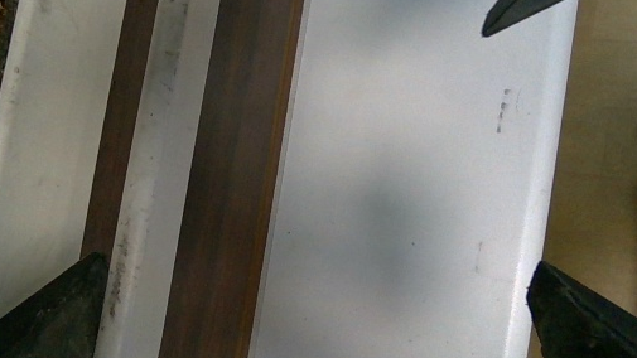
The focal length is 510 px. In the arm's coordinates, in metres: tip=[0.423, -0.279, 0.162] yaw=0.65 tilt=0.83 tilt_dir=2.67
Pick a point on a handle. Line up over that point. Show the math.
Handle: pixel (168, 125)
Going straight down, the gripper lands at: (419, 288)
Offset right in the picture ≈ -0.020 m
Offset up in the picture ≈ 0.029 m
Picture right, in the arm's axes = (cos(yaw), sin(yaw)) = (cos(0.65), sin(0.65)) = (0.796, 0.605)
Picture up, in the arm's axes = (-sin(yaw), cos(yaw)) = (-0.605, 0.796)
Move = offset right · picture right + offset up · picture up = -0.020 · (0.796, 0.605) + 0.029 · (-0.605, 0.796) = (-0.033, 0.011) m
Goal = tip + move = (0.423, -0.279) + (-0.033, 0.011) = (0.390, -0.268) m
Distance to move = √((-0.033)² + 0.011²) = 0.035 m
Lined up already (within 0.02 m)? 0.035 ≥ 0.02, so no
